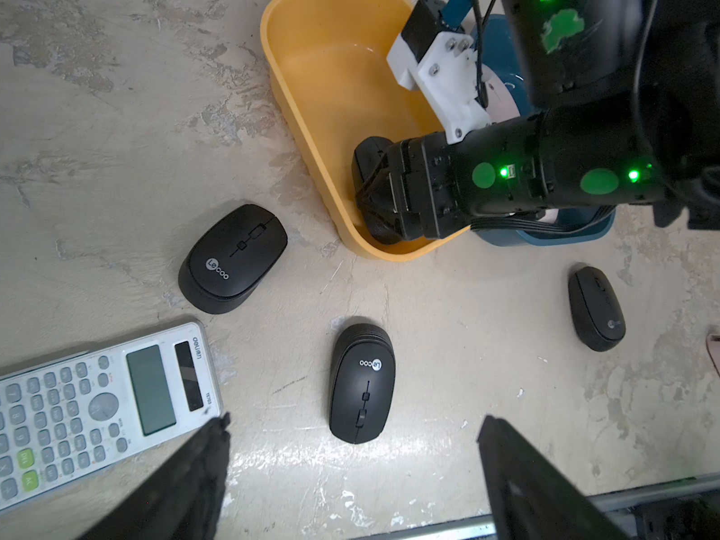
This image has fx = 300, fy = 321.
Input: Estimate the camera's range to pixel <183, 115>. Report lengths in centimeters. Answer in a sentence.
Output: In this image, the depth of pixel <183, 115> is roughly 27.9 cm.
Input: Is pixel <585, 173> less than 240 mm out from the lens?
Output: Yes.
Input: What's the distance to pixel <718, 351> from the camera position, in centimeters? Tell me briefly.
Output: Pixel <718, 351> is at a depth of 43.6 cm.
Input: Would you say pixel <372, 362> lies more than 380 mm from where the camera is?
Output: No.
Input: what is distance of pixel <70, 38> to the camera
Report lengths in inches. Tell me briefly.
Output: From the lens, pixel <70, 38> is about 10.2 in away.
